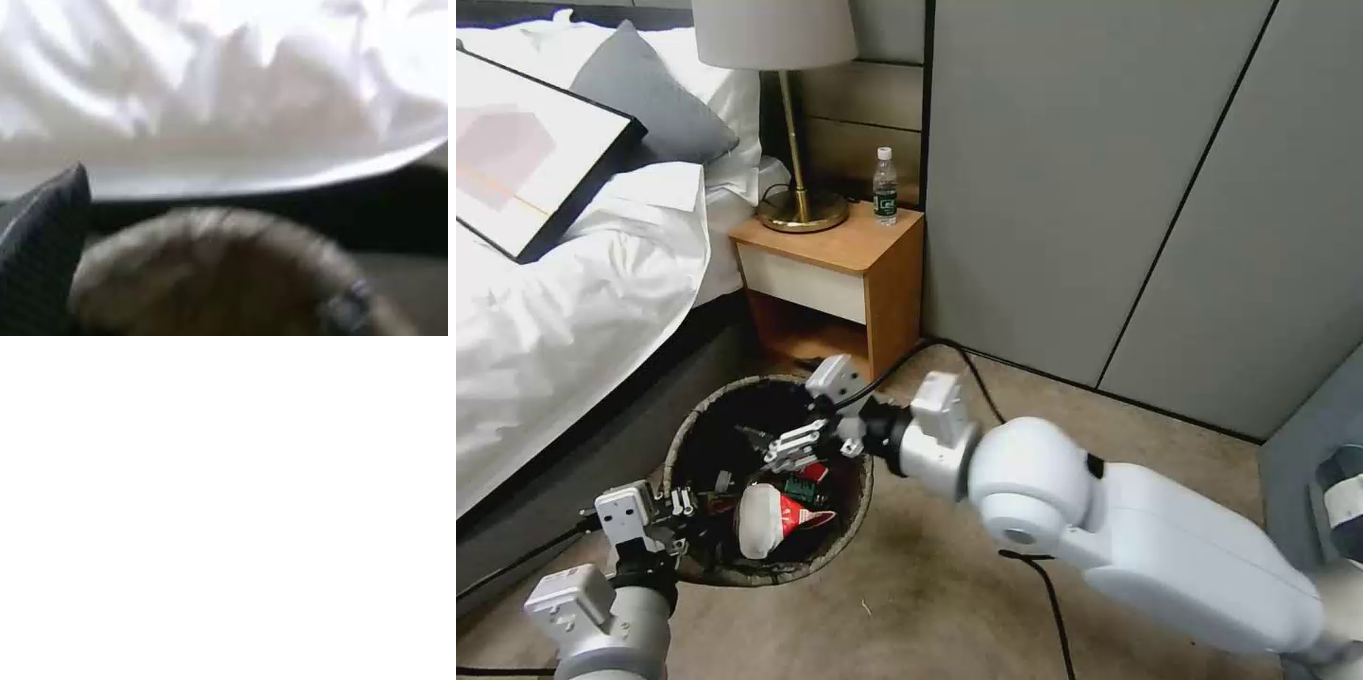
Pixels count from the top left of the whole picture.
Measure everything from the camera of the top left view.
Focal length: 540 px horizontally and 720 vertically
[INFO] distance from camera to the bin at (229, 252): 24.1 cm
[INFO] nearest to cam (the spot at (350, 206)|the spot at (400, 150)): The spot at (400, 150)
[INFO] depth at the spot at (120, 317): 27.1 cm
[INFO] the spot at (446, 158) camera distance: 67.7 cm
[INFO] the spot at (52, 38) distance from lens: 63.9 cm
[INFO] the spot at (230, 194) depth estimate: 66.4 cm
